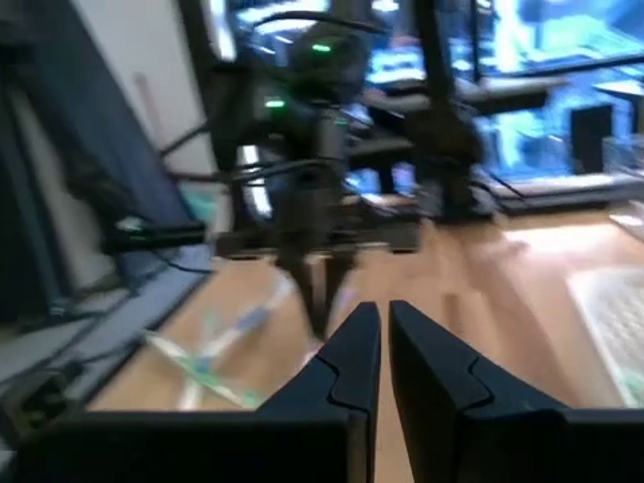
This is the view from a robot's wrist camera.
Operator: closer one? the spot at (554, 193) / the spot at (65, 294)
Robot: The spot at (554, 193)
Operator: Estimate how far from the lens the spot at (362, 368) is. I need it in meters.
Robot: Approx. 0.07 metres
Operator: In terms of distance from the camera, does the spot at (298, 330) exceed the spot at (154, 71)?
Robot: No
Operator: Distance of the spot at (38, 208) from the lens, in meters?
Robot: Approx. 2.42 metres
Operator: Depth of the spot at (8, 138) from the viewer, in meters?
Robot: Approx. 2.27 metres
